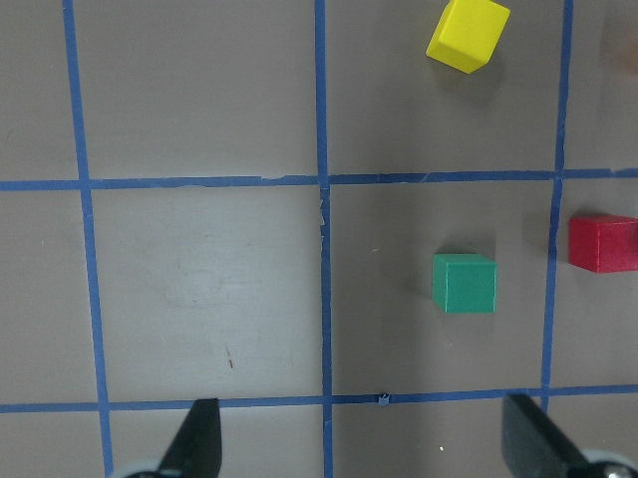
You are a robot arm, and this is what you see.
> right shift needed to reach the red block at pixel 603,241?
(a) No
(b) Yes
(b) Yes
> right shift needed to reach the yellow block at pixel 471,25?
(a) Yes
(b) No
(a) Yes
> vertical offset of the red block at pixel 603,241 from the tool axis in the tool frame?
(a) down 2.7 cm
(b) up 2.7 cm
(b) up 2.7 cm
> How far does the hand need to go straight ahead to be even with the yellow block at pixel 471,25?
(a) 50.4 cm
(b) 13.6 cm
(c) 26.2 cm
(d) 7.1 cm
(c) 26.2 cm
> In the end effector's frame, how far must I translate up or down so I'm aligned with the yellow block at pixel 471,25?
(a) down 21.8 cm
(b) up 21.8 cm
(b) up 21.8 cm
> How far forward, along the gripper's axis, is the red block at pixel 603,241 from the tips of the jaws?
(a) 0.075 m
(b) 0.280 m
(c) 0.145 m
(b) 0.280 m
